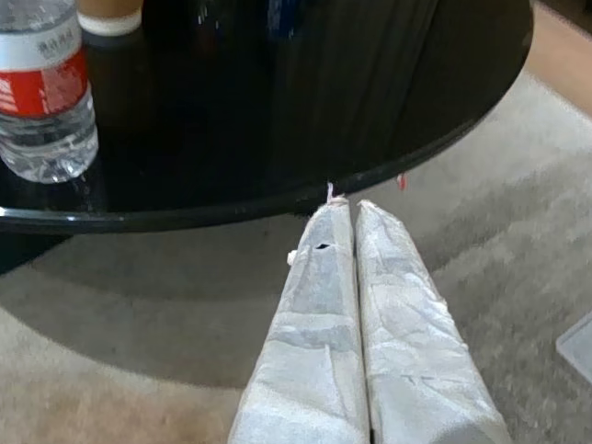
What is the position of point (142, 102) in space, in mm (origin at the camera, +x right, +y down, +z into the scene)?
(-125, -96, 487)

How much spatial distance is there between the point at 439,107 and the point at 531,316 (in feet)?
1.769

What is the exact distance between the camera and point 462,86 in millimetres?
561

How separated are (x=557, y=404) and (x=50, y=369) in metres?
0.708

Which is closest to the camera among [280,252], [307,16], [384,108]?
[384,108]

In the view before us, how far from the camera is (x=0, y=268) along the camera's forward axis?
0.839 m

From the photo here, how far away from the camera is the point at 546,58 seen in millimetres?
1487

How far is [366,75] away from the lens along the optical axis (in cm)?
55.3

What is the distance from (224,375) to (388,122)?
1.476 ft

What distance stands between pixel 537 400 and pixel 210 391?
0.467 meters

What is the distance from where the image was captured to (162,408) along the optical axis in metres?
0.760

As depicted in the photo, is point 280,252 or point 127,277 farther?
point 280,252

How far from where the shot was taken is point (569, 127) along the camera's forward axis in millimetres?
1300

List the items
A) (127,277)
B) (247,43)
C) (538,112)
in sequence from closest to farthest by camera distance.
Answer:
1. (247,43)
2. (127,277)
3. (538,112)

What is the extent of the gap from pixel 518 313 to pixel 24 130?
800 millimetres

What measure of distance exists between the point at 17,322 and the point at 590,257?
93.6 centimetres

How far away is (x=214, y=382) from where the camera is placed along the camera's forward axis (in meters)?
0.793

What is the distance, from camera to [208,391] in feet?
2.573

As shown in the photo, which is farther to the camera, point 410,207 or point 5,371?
point 410,207

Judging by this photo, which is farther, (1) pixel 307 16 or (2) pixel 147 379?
(2) pixel 147 379

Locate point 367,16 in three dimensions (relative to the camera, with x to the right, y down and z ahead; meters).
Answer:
(0.073, -0.212, 0.627)

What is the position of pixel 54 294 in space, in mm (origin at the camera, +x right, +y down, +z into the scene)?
(-348, 105, 849)

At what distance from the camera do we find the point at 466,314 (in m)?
0.922
